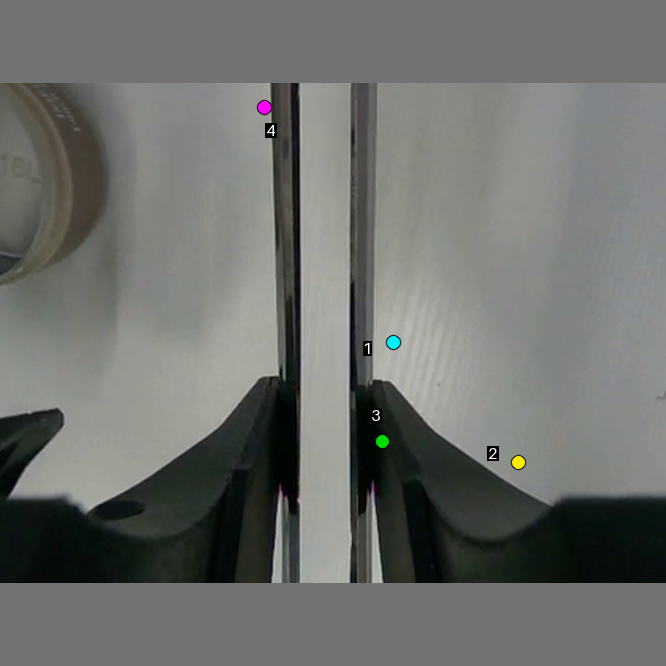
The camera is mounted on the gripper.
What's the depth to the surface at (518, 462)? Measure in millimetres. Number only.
356
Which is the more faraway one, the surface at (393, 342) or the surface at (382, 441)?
surface at (393, 342)
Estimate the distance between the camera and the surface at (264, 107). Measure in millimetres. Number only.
313
